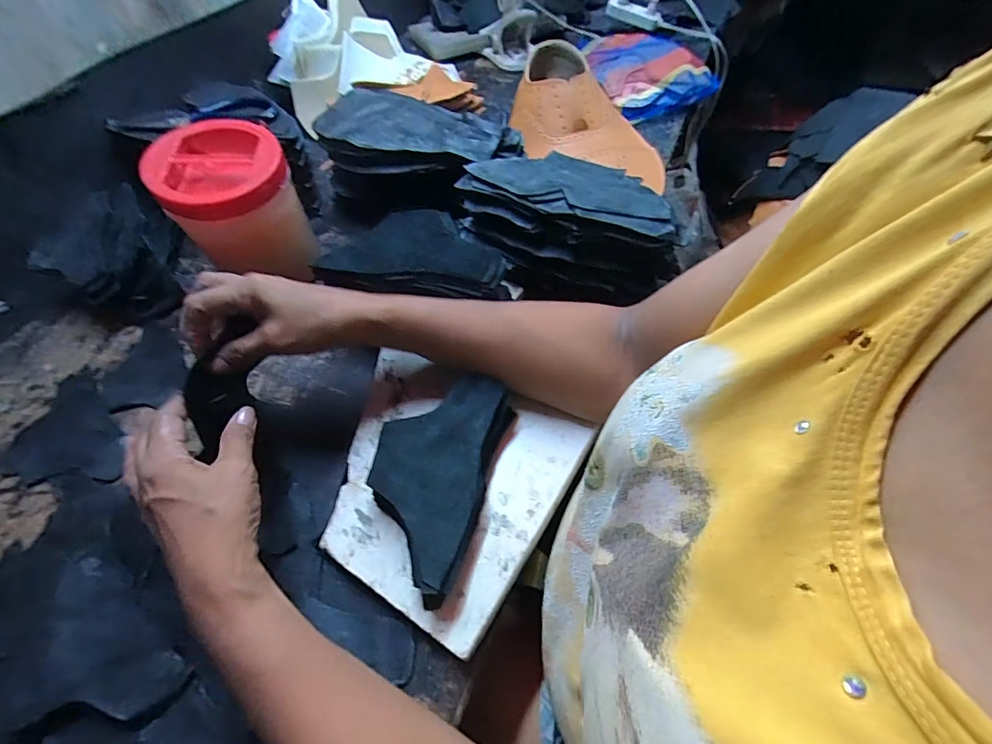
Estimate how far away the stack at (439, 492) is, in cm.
32.8
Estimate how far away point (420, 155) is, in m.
0.485
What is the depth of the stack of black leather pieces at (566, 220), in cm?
43.5
